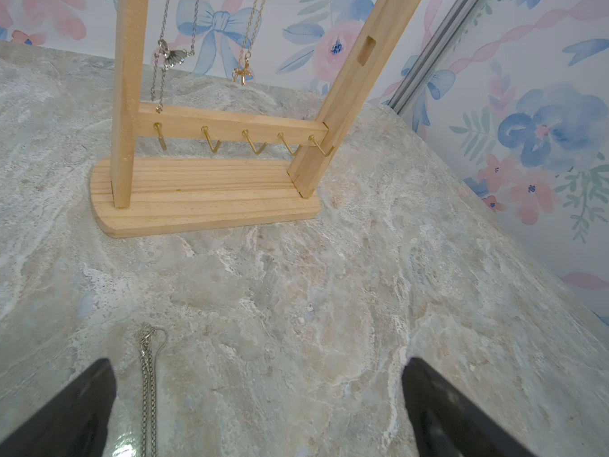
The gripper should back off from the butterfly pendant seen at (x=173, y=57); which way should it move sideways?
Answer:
Right
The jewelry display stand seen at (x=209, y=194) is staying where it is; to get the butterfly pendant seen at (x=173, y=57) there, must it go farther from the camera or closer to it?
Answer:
Farther
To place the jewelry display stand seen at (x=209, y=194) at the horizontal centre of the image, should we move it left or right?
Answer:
Right
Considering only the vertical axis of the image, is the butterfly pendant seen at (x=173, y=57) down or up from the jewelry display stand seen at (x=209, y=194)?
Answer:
Up
